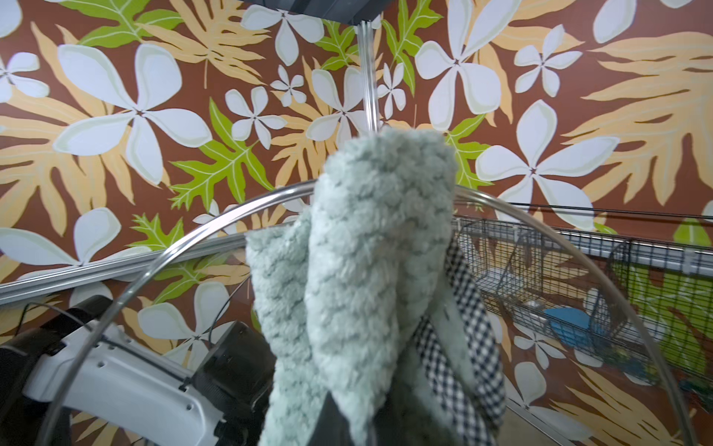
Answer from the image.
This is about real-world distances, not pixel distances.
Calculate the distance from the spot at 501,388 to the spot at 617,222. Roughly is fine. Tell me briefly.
It's about 483 millimetres.
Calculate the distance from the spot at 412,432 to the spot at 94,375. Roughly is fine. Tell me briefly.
It's about 329 millimetres.
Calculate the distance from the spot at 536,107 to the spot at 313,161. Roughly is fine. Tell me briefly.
It's about 544 millimetres.
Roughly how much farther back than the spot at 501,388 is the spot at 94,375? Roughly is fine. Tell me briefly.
I'd say 167 millimetres.
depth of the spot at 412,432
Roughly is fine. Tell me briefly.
It's roughly 70 millimetres from the lens.
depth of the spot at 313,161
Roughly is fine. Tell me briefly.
About 751 millimetres.
